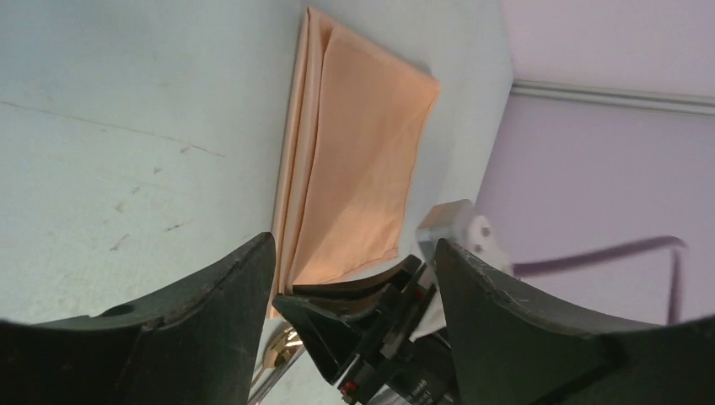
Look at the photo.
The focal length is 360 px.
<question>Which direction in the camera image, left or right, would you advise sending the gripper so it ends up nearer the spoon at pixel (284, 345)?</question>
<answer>left</answer>
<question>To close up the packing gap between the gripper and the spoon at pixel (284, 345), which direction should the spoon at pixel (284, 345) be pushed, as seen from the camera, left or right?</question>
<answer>right</answer>
